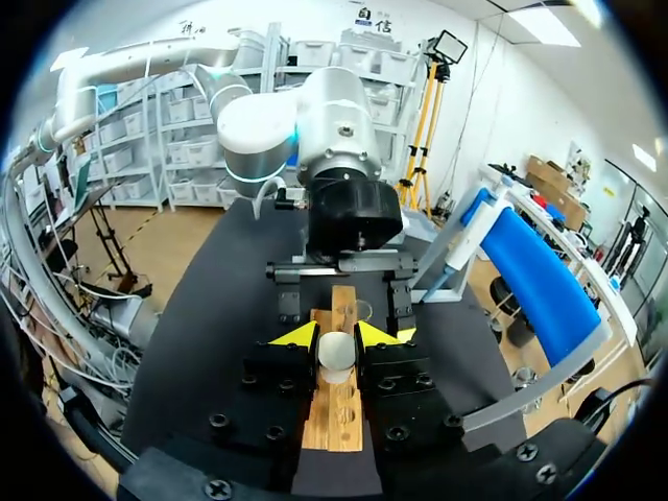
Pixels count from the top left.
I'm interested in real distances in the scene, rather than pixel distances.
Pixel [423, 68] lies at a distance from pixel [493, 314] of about 196.1 centimetres.
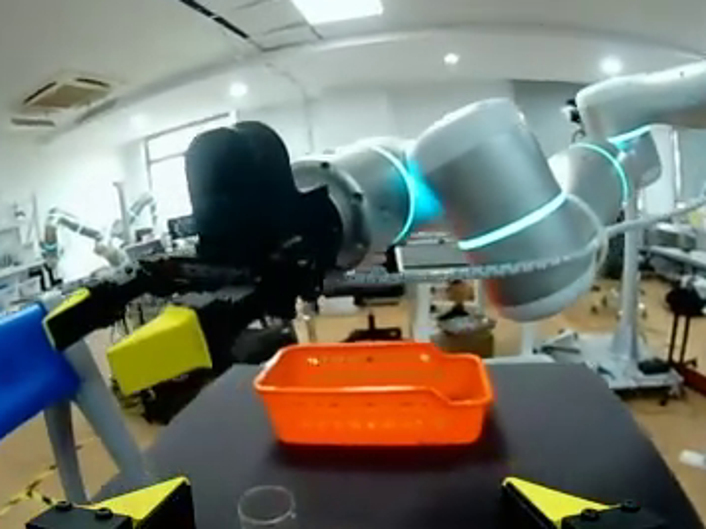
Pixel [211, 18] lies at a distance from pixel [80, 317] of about 327.2 centimetres.
